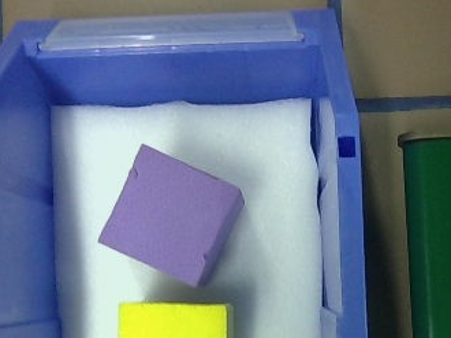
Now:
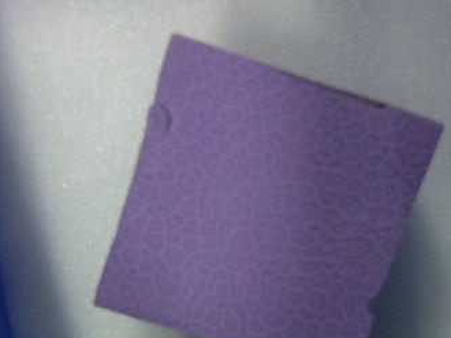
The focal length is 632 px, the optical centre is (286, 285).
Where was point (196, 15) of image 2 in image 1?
[162, 136]
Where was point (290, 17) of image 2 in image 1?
[204, 142]
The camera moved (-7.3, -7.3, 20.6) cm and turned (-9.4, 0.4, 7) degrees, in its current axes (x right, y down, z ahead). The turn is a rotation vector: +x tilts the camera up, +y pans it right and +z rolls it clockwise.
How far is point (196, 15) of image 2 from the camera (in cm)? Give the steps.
In image 1: (162, 136)
Lens distortion: small
Without the rotation = (162, 136) rotated by (9.4, -0.4, -7) degrees = (126, 39)
Parallax in x = 126 - 196 = -70 px
Pixels from centre = 126 - 286 = -160 px
Depth = (focal length × move right - pixels from centre × move ahead) / parallax = (632 × (-7.3) - (-160) × 20.6) / (-70) = (-4613.6 - (-3296)) / (-70) = -1317.6 / (-70) = 18.8 cm
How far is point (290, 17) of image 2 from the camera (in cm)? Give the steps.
In image 1: (204, 142)
Lens distortion: small
Without the rotation = (204, 142) rotated by (9.4, -0.4, -7) degrees = (171, 40)
Parallax in x = 171 - 290 = -119 px
Pixels from centre = 171 - 286 = -115 px
Depth = (focal length × move right - pixels from centre × move ahead) / parallax = (632 × (-7.3) - (-115) × 20.6) / (-119) = (-4613.6 - (-2369)) / (-119) = -2244.6 / (-119) = 18.9 cm
